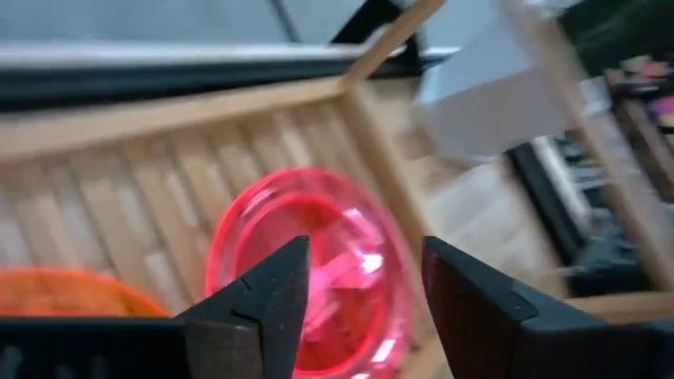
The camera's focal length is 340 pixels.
quick check: the spot at column 153, row 131 or the spot at column 546, row 207 closer to cam? Use a full sentence.
In the depth comparison of the spot at column 153, row 131 and the spot at column 546, row 207, the closer one is the spot at column 153, row 131.
Need the camera-distance difference: the pink plate at column 339, row 276 minus the spot at column 274, row 354. Answer in inches. Use a full sentence.
In this image, the pink plate at column 339, row 276 is behind the spot at column 274, row 354 by roughly 7.4 inches.
How far back from the lens is the spot at column 506, row 117? Answer in inches. Use a full sentence.
The camera depth at the spot at column 506, row 117 is 12.9 inches.
Please determine how far apart the orange plate at column 73, row 297 and the pink plate at column 339, row 276 are. Answer in inches. Use a full sentence.
A straight line from the orange plate at column 73, row 297 to the pink plate at column 339, row 276 would be 6.2 inches long.
Tell me by how much the spot at column 588, row 26 is farther from the camera than the orange plate at column 73, row 297. Answer in inches. Use a full sentence.
Measured from the camera, the spot at column 588, row 26 sits behind the orange plate at column 73, row 297 by 4.8 inches.
Is the spot at column 189, row 306 nearer than 5 inches to the camera or not? Reply YES or NO.
NO
